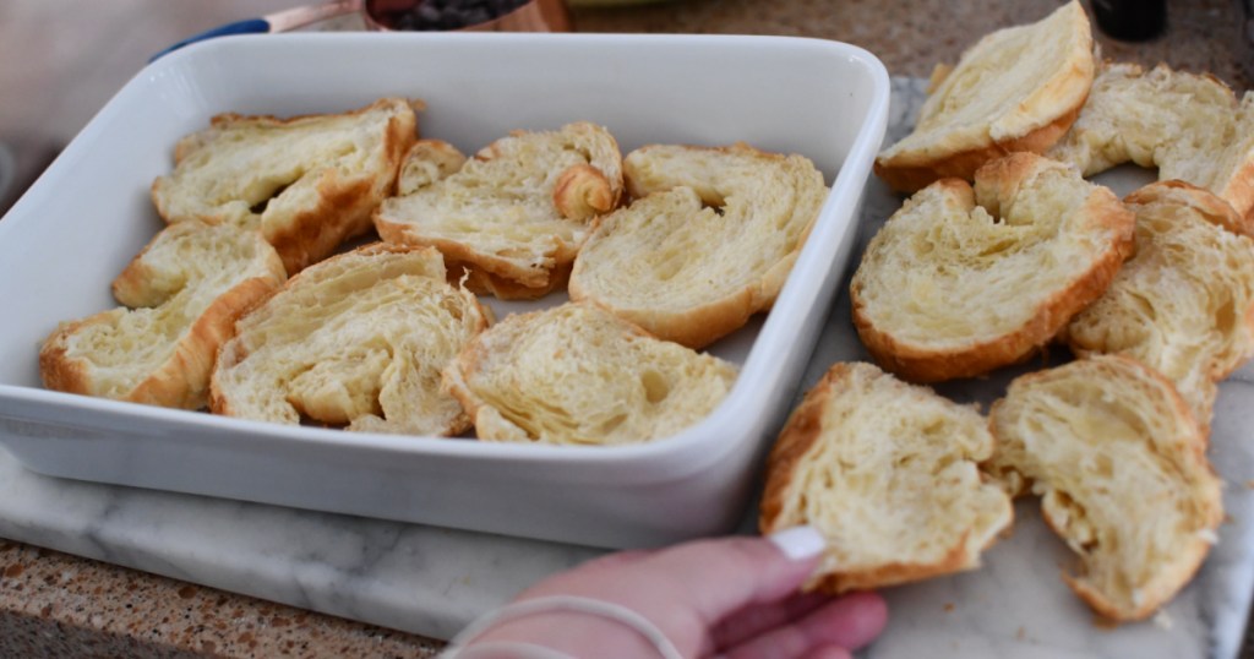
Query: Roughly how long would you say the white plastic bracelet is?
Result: That's around 6 centimetres.
